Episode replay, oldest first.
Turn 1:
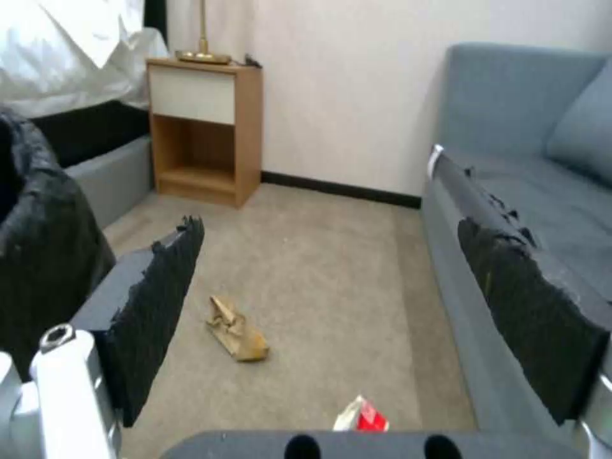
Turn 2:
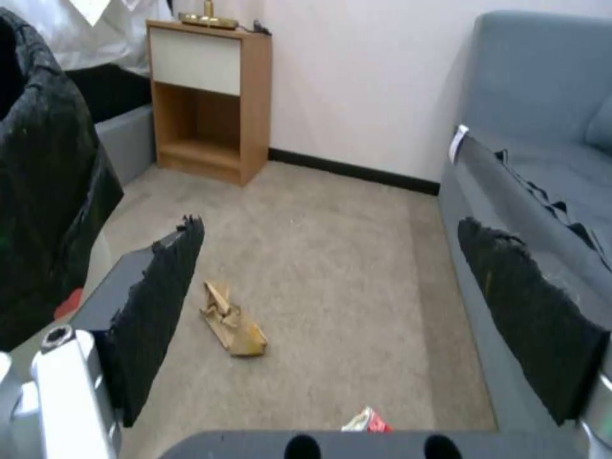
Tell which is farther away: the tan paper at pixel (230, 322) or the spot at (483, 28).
the spot at (483, 28)
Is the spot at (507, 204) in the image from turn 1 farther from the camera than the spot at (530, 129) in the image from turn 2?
no
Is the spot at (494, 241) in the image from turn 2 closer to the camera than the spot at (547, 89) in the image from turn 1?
yes
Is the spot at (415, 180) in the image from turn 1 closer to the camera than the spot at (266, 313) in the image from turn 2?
no
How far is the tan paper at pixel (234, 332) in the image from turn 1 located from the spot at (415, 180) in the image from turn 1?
4 feet
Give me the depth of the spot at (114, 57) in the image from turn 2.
3 feet
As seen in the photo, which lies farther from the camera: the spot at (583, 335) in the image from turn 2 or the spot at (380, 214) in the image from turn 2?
the spot at (380, 214) in the image from turn 2
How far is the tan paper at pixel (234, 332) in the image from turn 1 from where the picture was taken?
2 feet
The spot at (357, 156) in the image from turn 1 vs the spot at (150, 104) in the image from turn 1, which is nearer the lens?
the spot at (150, 104) in the image from turn 1
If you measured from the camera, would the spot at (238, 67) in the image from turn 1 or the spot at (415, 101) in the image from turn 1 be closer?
the spot at (238, 67) in the image from turn 1
